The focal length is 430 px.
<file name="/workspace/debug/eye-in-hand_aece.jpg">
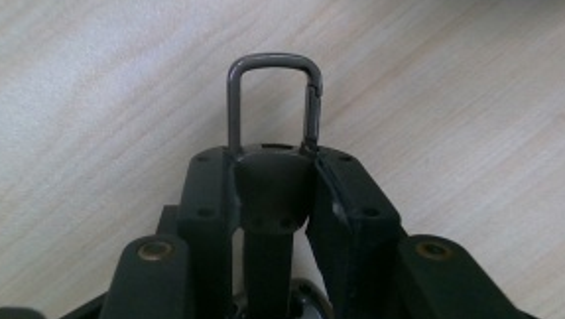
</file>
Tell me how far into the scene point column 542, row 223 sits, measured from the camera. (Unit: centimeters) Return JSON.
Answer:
{"estimate_cm": 15.8}
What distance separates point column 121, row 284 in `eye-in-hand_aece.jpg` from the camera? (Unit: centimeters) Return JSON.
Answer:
{"estimate_cm": 6.0}
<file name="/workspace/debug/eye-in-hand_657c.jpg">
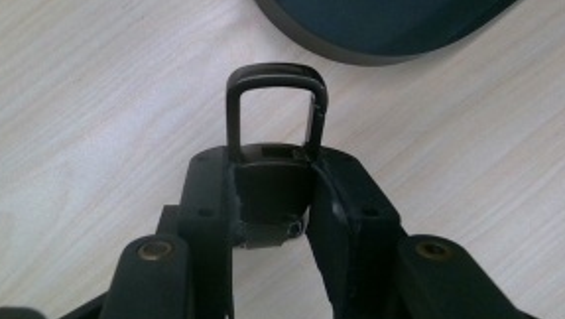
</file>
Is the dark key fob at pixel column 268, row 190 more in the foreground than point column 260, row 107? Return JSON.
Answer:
{"estimate": true}
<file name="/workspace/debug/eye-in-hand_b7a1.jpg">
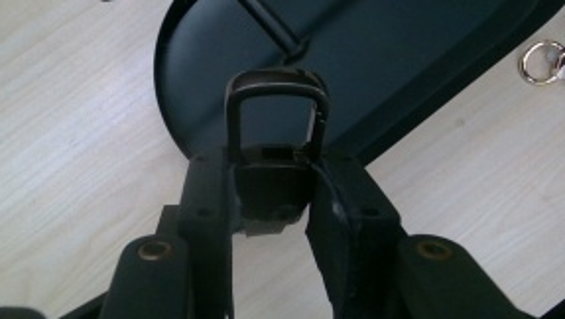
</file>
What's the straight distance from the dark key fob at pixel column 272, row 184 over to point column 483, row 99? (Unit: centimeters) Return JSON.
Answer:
{"estimate_cm": 24.7}
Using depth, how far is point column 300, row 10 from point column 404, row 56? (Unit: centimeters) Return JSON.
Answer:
{"estimate_cm": 7.6}
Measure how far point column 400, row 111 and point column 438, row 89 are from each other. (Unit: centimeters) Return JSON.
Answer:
{"estimate_cm": 2.8}
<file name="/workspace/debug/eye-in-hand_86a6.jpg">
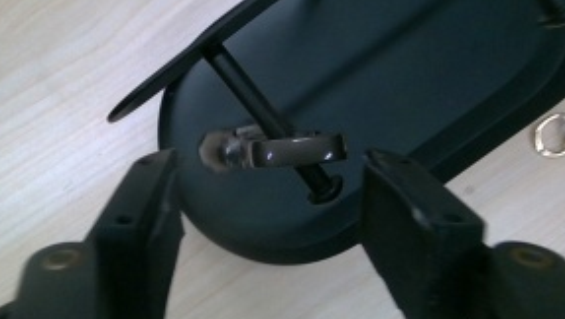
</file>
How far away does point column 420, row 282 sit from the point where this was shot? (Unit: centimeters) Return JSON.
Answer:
{"estimate_cm": 7.9}
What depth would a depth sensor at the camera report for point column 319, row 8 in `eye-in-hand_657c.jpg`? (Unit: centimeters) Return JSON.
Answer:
{"estimate_cm": 23.5}
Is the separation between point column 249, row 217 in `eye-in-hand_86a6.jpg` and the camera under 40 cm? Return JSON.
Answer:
{"estimate": true}
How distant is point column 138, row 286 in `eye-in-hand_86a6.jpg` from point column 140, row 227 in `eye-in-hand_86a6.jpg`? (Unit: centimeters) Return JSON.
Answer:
{"estimate_cm": 1.1}
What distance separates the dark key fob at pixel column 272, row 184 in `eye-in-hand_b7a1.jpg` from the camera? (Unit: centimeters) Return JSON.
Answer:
{"estimate_cm": 10.8}
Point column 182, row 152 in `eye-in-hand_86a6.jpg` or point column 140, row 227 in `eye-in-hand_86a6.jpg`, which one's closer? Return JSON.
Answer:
{"estimate": "point column 140, row 227 in `eye-in-hand_86a6.jpg`"}
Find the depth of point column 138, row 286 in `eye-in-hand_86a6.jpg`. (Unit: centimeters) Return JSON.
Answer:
{"estimate_cm": 7.3}
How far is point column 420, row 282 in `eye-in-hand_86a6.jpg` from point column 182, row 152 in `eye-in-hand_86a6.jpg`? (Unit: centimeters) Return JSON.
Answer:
{"estimate_cm": 20.3}
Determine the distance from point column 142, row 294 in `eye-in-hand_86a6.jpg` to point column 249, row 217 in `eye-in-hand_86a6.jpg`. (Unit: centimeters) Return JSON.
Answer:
{"estimate_cm": 20.0}
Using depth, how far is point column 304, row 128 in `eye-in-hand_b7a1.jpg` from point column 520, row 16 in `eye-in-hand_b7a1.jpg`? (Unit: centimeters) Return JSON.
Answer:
{"estimate_cm": 16.2}
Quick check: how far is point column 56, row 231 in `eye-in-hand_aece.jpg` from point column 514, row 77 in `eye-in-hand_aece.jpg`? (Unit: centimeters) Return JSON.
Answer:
{"estimate_cm": 15.3}
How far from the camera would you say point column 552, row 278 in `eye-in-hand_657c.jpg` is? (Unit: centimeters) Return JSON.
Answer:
{"estimate_cm": 26.1}
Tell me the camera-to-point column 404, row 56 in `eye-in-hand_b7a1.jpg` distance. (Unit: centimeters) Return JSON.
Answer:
{"estimate_cm": 29.4}
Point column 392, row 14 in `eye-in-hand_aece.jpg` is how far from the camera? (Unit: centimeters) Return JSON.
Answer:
{"estimate_cm": 13.5}
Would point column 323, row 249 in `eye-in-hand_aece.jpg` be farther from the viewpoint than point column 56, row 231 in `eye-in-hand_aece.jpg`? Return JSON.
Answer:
{"estimate": false}
